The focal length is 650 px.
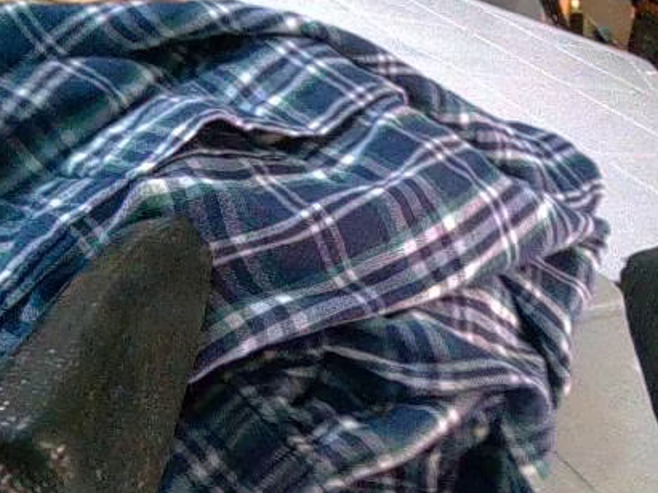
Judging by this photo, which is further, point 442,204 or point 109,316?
point 442,204

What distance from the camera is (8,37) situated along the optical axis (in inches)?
5.62

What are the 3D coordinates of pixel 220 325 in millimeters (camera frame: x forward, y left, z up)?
(105, 17, -13)

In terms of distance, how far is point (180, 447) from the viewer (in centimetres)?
10.4

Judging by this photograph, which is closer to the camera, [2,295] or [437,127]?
[2,295]

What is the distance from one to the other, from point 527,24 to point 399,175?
622mm

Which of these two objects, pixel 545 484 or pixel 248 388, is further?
pixel 545 484

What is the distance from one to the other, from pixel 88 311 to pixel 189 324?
0.027 meters

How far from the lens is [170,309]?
0.090 meters

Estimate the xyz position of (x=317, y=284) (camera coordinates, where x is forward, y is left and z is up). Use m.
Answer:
(0.114, 0.002, -0.007)

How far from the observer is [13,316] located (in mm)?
97

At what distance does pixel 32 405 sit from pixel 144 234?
37 millimetres

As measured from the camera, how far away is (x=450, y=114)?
18.4 cm

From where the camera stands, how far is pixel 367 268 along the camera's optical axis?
123 millimetres

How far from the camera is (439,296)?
0.129 meters

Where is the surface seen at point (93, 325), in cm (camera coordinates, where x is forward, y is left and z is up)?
(7.0, 2.5, -0.8)

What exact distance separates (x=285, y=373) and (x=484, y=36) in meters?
0.529

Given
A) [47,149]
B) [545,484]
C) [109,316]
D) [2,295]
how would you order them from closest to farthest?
[109,316] → [2,295] → [47,149] → [545,484]

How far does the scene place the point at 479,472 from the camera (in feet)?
0.445

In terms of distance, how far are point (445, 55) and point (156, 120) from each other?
403 mm

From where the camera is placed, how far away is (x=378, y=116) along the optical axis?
0.147m

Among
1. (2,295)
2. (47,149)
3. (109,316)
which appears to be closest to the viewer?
(109,316)

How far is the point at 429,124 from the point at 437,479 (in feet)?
0.249
